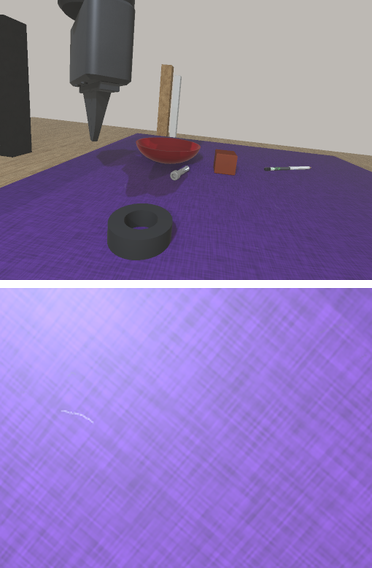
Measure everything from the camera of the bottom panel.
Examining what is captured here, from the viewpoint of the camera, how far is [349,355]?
22.7cm

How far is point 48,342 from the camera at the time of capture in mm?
248

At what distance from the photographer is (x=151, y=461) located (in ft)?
0.788

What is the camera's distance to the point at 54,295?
0.814 feet
